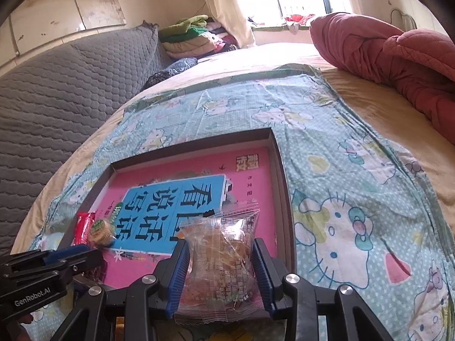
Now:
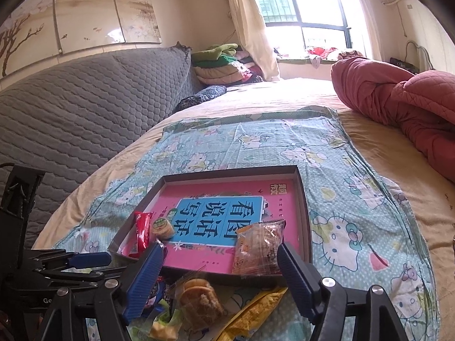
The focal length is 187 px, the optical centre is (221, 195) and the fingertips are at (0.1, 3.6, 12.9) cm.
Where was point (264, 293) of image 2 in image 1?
out of view
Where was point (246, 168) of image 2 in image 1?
[206, 139]
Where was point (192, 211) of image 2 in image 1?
[137, 205]
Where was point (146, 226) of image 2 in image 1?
[85, 231]
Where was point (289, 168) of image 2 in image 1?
[262, 132]
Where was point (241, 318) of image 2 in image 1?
out of view
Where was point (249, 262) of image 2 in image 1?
[199, 279]
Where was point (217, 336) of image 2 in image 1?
out of view
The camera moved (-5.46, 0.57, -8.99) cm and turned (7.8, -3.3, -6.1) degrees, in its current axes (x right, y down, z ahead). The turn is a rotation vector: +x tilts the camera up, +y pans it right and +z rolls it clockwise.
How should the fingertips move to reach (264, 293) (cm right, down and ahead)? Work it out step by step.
Same point in image 1: out of view, so can't triangulate
Depth by eye ≈ 17.3 cm
Right of the camera ≈ 4.5 cm
Down from the camera ≈ 10.3 cm
From the fingertips = (right, down, depth) - fingertips = (4.5, 10.3, 17.3) - (0.1, 3.6, 12.9) = (4.4, 6.7, 4.4) cm
Would the fingertips close on that exact spot? no
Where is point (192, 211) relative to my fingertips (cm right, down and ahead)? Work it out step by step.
Same point in image 1: (137, 205)
Lens distortion: too large to triangulate
Depth by eye ≈ 34.0 cm
Right of the camera = (x - centre x) × depth / focal length = (192 - 221) × 34.0 / 187 = -5.3 cm
Down from the camera = (y - centre y) × depth / focal length = (211 - 195) × 34.0 / 187 = 2.9 cm
From the fingertips = (right, down, depth) - fingertips = (-5.3, 2.9, 34.0) - (0.1, 3.6, 12.9) = (-5.4, -0.7, 21.1) cm
Would the fingertips close on that exact spot? no
